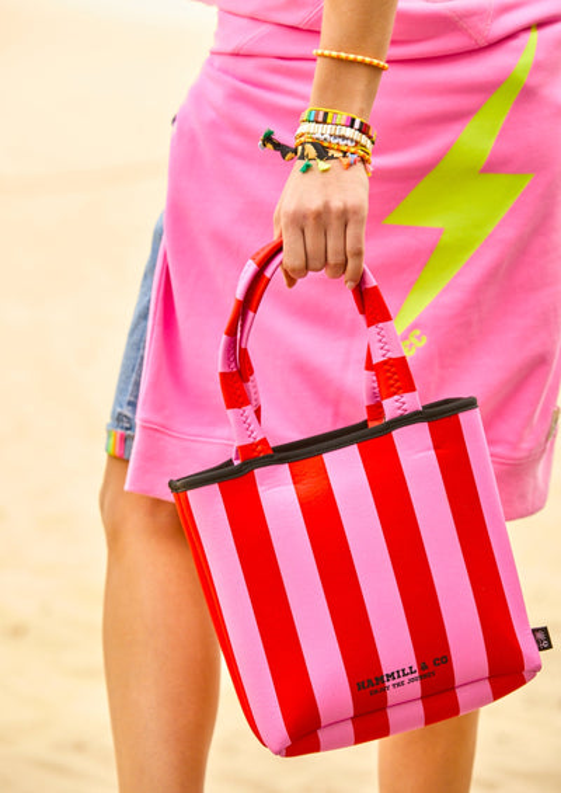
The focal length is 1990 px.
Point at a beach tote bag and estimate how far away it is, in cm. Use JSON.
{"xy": [355, 555], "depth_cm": 161.1}
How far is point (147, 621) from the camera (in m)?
1.849
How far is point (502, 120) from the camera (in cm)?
173.6
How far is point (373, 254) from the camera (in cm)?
177.4
